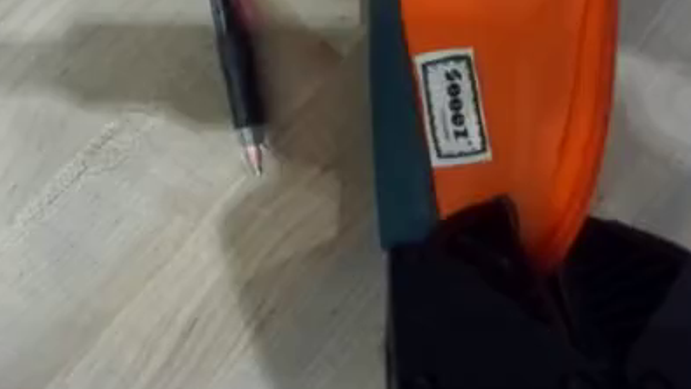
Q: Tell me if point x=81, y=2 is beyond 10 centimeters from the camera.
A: Yes
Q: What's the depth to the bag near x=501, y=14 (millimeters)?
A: It's roughly 176 millimeters from the lens.
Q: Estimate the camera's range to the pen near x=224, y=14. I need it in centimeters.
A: Roughly 22.1 centimeters from the viewpoint.
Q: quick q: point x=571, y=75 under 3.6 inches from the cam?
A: No
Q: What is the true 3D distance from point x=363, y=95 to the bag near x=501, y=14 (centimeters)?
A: 7.6 centimeters
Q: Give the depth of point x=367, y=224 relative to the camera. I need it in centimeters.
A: The depth is 24.5 centimeters.
